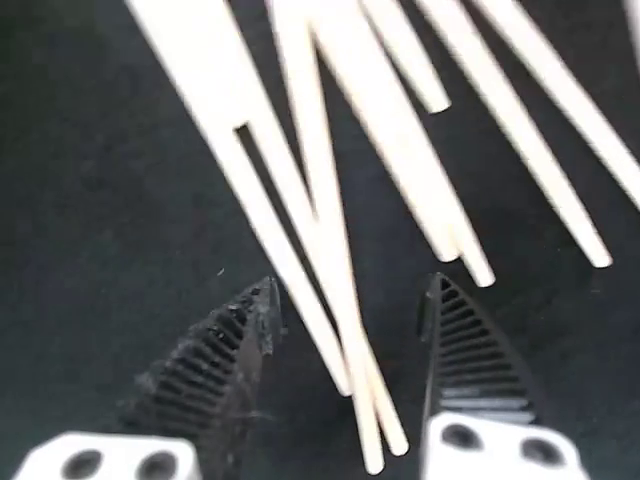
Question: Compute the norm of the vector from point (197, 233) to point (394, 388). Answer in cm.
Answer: approx. 8.0 cm

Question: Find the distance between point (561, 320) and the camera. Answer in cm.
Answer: approx. 15.1 cm

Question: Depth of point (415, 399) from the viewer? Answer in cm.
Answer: approx. 15.1 cm

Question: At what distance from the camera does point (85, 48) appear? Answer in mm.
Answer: approx. 105 mm

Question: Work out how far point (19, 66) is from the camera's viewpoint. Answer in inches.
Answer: approx. 4.1 in

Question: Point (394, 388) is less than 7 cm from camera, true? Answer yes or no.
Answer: no

